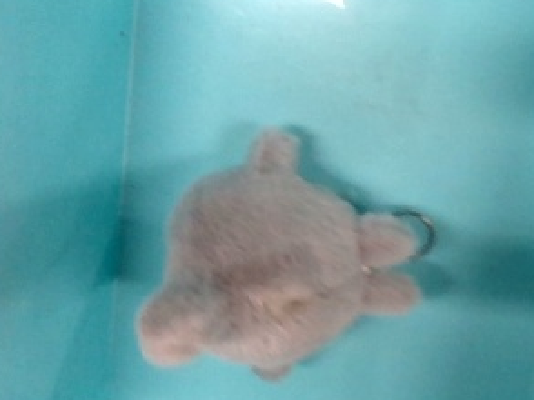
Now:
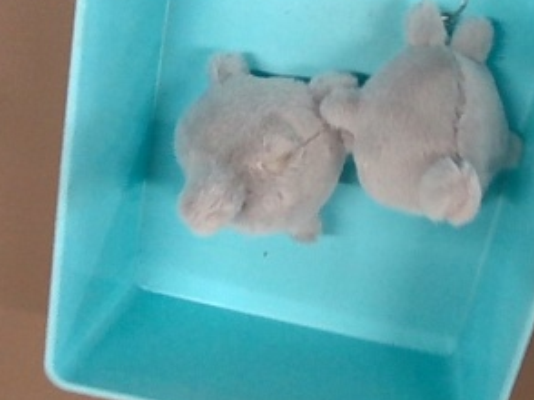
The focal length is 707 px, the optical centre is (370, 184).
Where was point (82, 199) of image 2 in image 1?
[15, 335]
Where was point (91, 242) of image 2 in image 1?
[35, 384]
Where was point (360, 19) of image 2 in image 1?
[367, 85]
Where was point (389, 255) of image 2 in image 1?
[418, 374]
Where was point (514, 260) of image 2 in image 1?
out of view
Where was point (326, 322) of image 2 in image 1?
out of view
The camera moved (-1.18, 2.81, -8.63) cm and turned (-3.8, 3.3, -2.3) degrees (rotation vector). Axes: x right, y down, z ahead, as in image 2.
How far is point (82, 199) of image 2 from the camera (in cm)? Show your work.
Same point in image 1: (15, 335)
Lens distortion: small
Without the rotation = (15, 335) rotated by (3.8, -3.3, 2.3) degrees = (-38, 275)
Shift in x = -38 - 82 = -120 px
Pixels from centre = -38 - 370 = -408 px
Depth = (focal length * move right - pixels from centre * move ahead) / shift = (707 * (-1.18) - (-408) * (-8.63)) / (-120) = (-834.26 - 3521.04) / (-120) = -4355.3 / (-120) = 36.3 cm
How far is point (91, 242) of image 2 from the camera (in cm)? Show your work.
Same point in image 1: (35, 384)
Lens distortion: small
Without the rotation = (35, 384) rotated by (3.8, -3.3, 2.3) degrees = (-17, 325)
Shift in x = -17 - 91 = -108 px
Pixels from centre = -17 - 370 = -387 px
Depth = (focal length * move right - pixels from centre * move ahead) / shift = (707 * (-1.18) - (-387) * (-8.63)) / (-108) = (-834.26 - 3339.81) / (-108) = -4174.07 / (-108) = 38.6 cm
